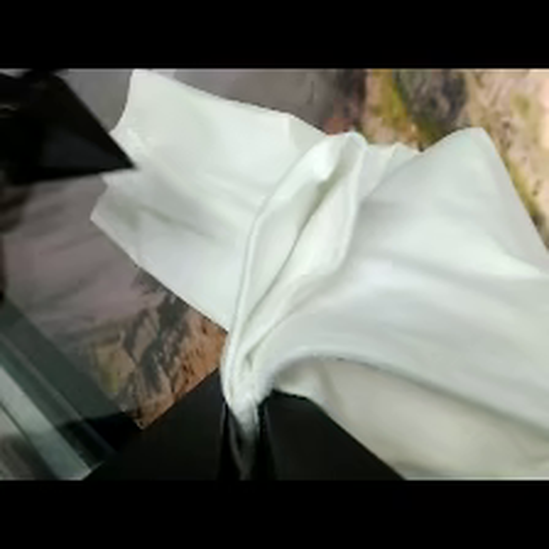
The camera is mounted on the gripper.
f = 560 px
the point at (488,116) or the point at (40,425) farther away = The point at (40,425).
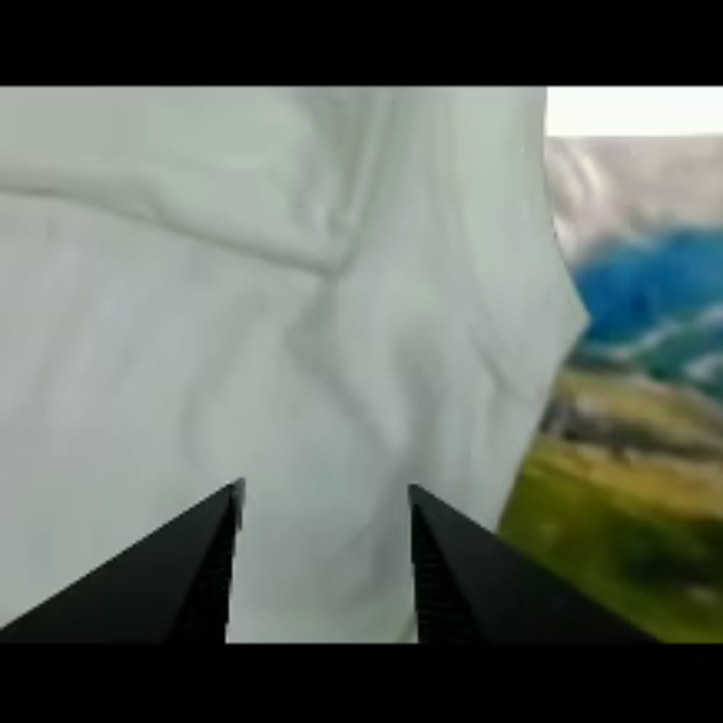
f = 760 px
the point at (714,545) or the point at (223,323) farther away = The point at (223,323).
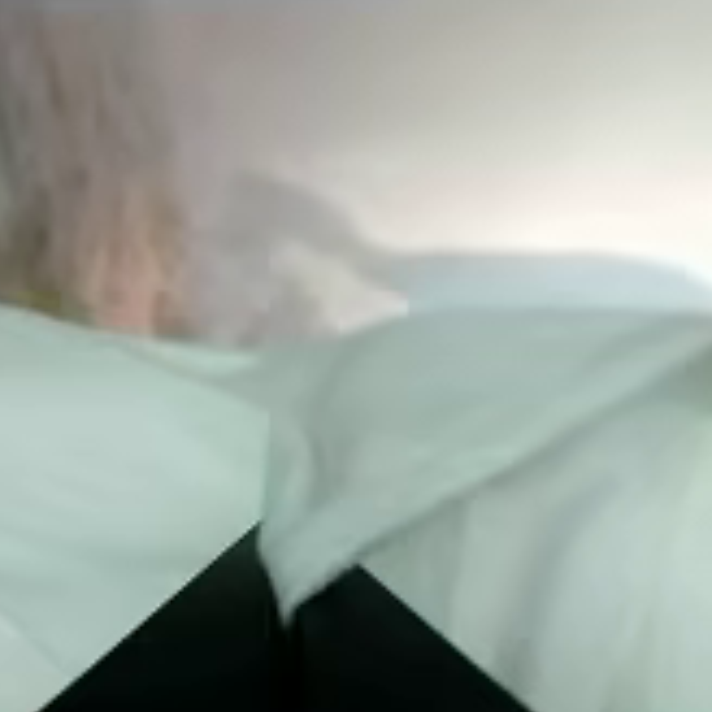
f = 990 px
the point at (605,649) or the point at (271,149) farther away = The point at (271,149).
